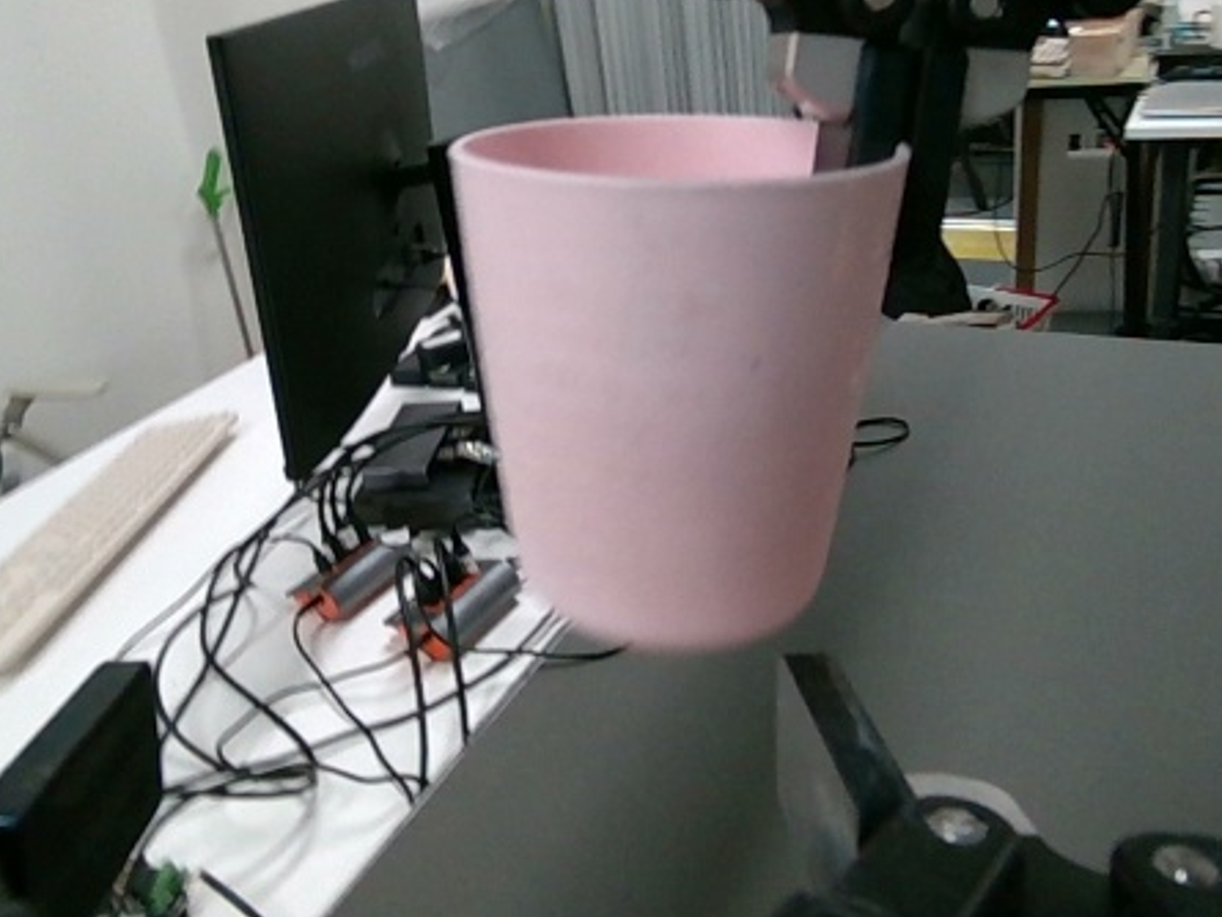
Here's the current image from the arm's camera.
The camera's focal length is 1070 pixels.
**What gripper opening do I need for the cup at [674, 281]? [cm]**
It measures about 7.4 cm.

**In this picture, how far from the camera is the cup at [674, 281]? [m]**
I'd say 0.183 m.

